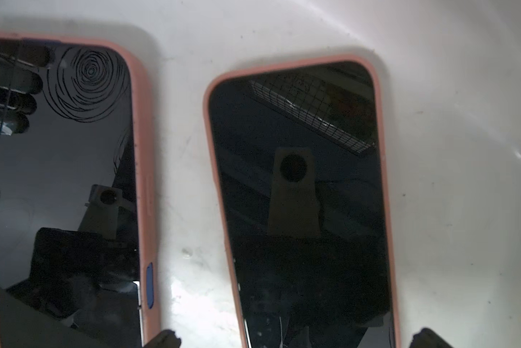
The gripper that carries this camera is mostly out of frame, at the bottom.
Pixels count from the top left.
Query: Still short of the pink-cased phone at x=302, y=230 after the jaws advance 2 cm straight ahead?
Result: yes
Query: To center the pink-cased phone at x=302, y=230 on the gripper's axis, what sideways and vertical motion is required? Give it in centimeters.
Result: right: 0.2 cm; up: 2.7 cm
